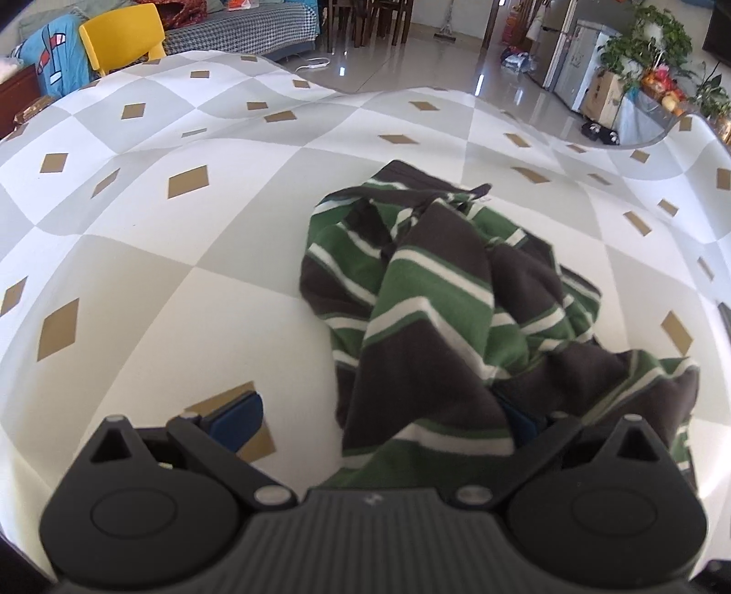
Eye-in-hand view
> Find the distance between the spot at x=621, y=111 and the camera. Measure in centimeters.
Roughly 130.7 cm.
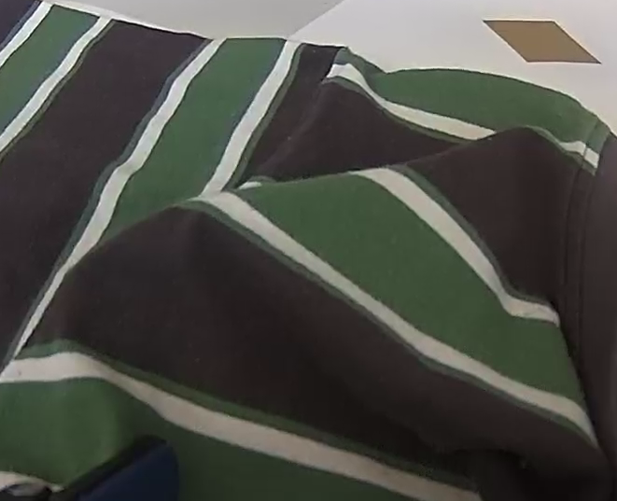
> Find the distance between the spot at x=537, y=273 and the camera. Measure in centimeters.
Roughly 16.1 cm.
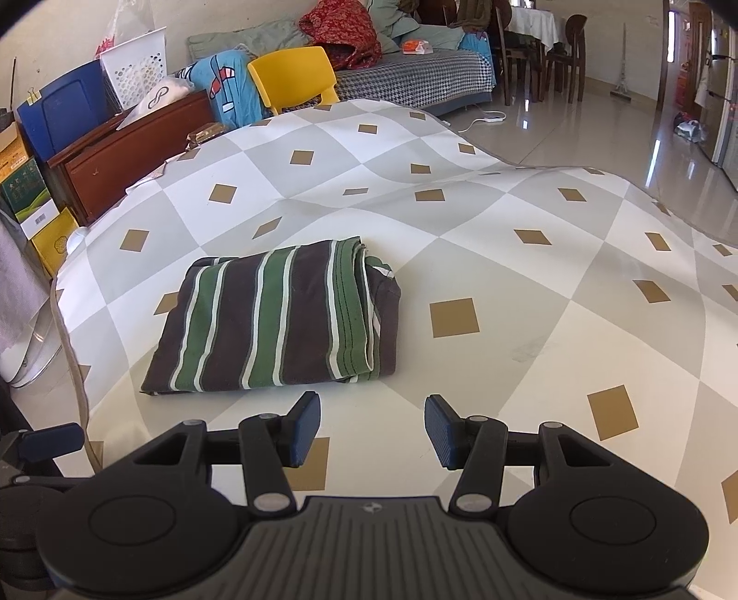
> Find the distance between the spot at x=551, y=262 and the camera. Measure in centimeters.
Roughly 35.7 cm.
